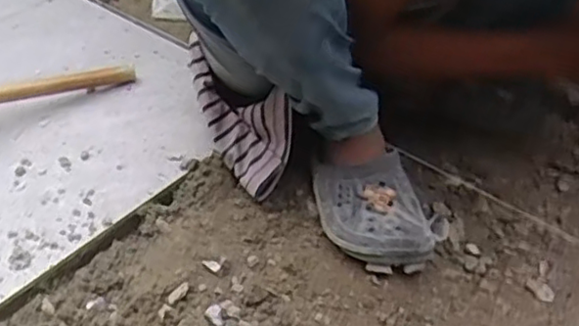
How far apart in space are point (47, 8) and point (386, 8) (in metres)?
0.698

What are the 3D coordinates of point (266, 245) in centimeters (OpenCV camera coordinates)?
(-2.6, 9.3, 75.6)

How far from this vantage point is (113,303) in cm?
68.9

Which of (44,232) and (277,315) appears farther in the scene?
(44,232)

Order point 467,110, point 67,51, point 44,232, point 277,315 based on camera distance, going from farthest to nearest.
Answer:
point 67,51
point 467,110
point 44,232
point 277,315

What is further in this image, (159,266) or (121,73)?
(121,73)

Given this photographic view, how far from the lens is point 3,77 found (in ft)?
3.449

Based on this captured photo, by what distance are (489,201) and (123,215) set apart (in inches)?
17.19

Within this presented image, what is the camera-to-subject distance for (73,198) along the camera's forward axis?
819 mm

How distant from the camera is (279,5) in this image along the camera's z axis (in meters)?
0.536

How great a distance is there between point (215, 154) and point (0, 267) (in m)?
0.287

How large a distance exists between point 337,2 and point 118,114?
0.458 metres

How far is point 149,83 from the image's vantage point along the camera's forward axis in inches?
38.93

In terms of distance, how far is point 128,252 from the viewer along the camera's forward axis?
0.747m

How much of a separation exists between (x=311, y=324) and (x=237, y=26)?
0.312m

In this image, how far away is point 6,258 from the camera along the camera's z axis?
0.750 meters

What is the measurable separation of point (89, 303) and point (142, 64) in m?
0.448

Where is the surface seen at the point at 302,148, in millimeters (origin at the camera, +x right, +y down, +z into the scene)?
(15, -18, 782)

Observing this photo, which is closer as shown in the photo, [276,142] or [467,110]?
[276,142]

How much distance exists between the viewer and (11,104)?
0.960 metres

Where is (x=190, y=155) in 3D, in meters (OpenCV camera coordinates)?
(-0.130, -0.010, 0.860)

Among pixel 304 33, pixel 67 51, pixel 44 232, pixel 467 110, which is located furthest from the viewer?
pixel 67 51

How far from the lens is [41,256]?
750 millimetres
